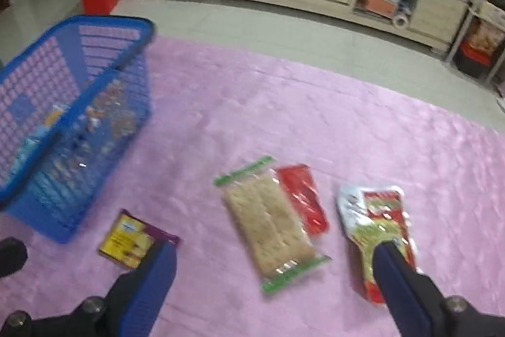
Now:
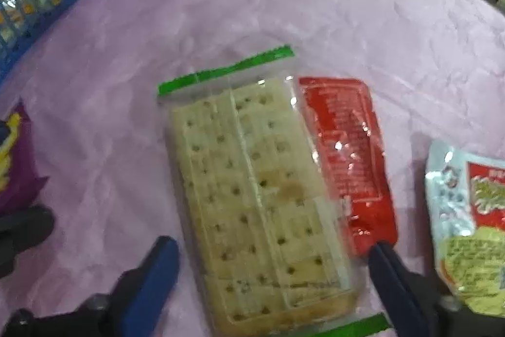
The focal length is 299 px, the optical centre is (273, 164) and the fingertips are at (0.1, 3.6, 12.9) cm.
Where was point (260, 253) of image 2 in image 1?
[273, 238]
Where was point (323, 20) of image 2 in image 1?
[283, 135]
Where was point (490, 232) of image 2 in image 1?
[381, 221]
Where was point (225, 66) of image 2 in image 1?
[243, 169]
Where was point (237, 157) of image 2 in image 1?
[258, 205]
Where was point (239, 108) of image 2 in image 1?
[254, 186]
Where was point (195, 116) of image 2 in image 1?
[236, 192]
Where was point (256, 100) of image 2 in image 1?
[261, 182]
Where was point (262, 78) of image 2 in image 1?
[261, 173]
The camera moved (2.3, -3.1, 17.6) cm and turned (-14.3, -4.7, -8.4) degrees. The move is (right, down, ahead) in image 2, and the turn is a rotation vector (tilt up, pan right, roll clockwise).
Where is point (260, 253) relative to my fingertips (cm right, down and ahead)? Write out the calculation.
In image 1: (273, 238)
Lens distortion: small
With the camera's turn undone = (273, 238) rotated by (14.3, 4.7, 8.4) degrees = (292, 163)
Disparity in y = 163 - 253 = -90 px
Pixels from centre = 163 - 164 = -1 px
Depth = (focal length × move down - pixels from centre × move ahead) / disparity = (299 × (-3.1) - (-1) × 17.6) / (-90) = (-926.9 - (-17.6)) / (-90) = -909.3 / (-90) = 10.1 cm
Right of the camera = (x - centre x) × depth / focal length = (260 - 273) × 10.1 / 299 = -0.4 cm
Down from the camera = (y - centre y) × depth / focal length = (253 - 164) × 10.1 / 299 = 3.0 cm
From the fingertips = (right, down, depth) - fingertips = (-0.4, 3.0, 10.1) - (0.1, 3.6, 12.9) = (-0.5, -0.6, -2.8) cm
Between the fingers? maybe
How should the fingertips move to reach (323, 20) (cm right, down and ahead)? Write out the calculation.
In image 1: (283, 135)
Lens distortion: too large to triangulate
Depth by eye ≈ 16.6 cm
Right of the camera ≈ 3.1 cm
Down from the camera ≈ -8.8 cm
From the fingertips = (right, down, depth) - fingertips = (3.1, -8.8, 16.6) - (0.1, 3.6, 12.9) = (3.0, -12.4, 3.7) cm
Between the fingers? no
